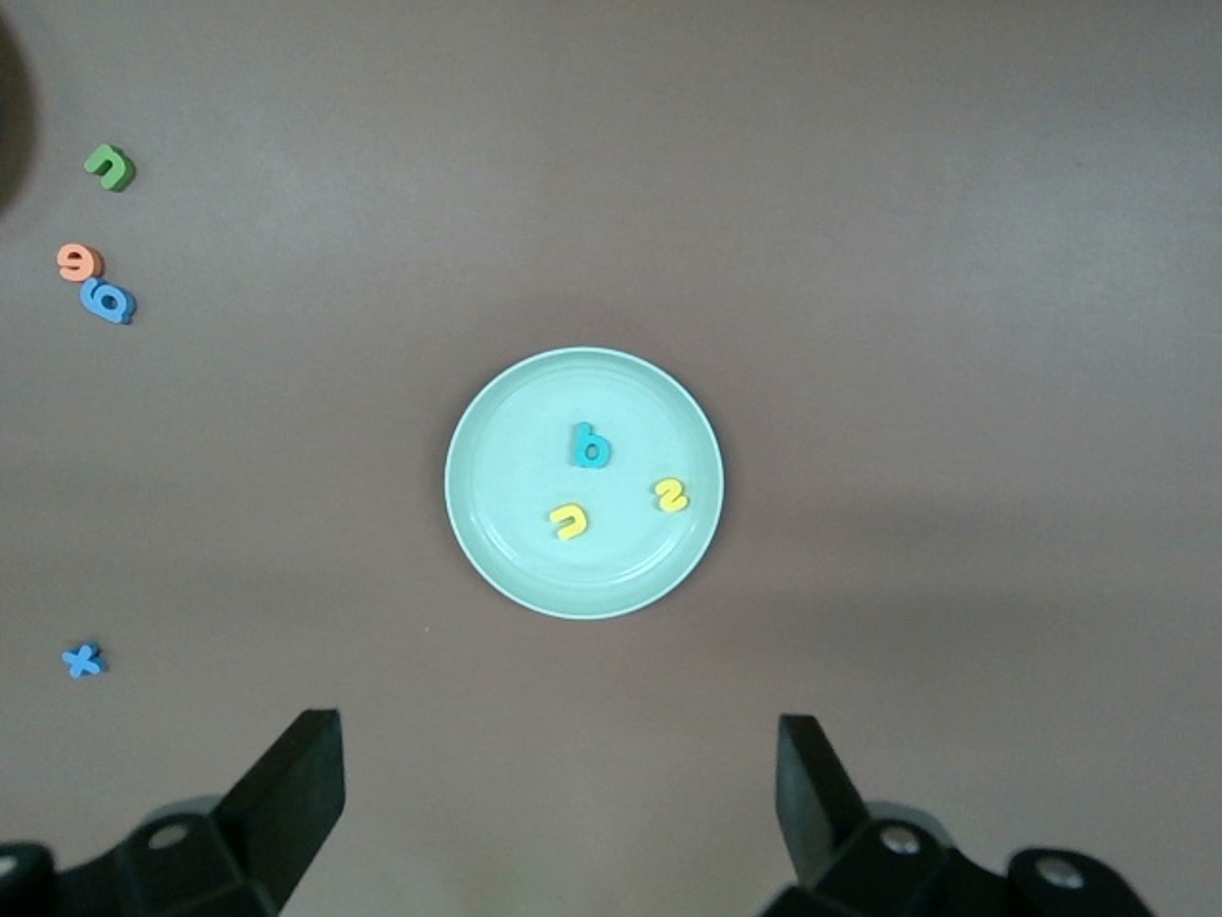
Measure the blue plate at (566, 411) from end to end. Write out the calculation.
Real span ≈ 19.9 cm
Endpoints: (445, 483), (722, 483)
Apparent span = 722 - 445 = 277 px
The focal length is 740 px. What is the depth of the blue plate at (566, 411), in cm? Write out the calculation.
Depth = focal length × real span / apparent span = 740 × 19.9 / 277 = 53.2 cm
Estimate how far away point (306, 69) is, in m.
0.501
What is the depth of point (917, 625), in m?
0.574
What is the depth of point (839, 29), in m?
0.496
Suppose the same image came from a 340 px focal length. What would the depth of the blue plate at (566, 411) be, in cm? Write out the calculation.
Depth = focal length × real span / apparent span = 340 × 19.9 / 277 = 24.4 cm
